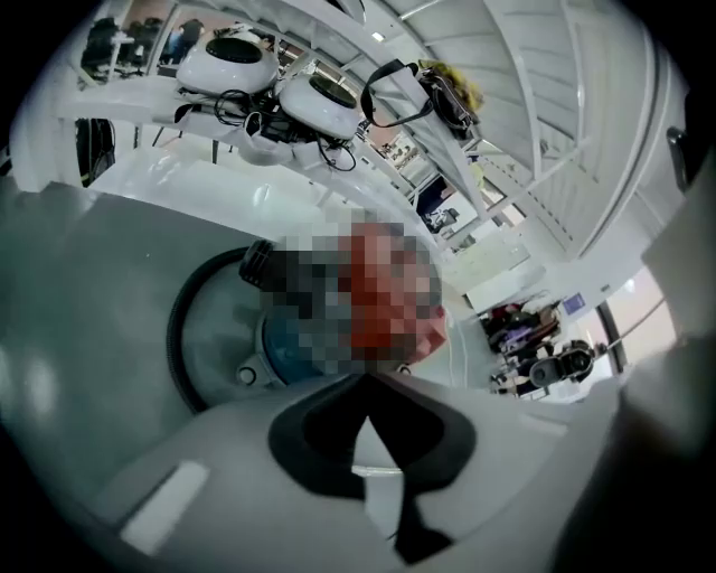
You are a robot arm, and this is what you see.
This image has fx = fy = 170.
Q1. Compare the depth of the surface at (x=224, y=386) and the surface at (x=257, y=262); which is closer to the camera?
A1. The surface at (x=257, y=262)

Q2. Figure out whether the surface at (x=479, y=377) or the surface at (x=379, y=179) is nearer the camera.
A2. The surface at (x=379, y=179)

Q3. Which has more distance from the camera: the surface at (x=267, y=376) or the surface at (x=271, y=264)?
A3. The surface at (x=267, y=376)

Q4. Tell me the distance from the camera to the surface at (x=403, y=203).
A4. 1.083 m

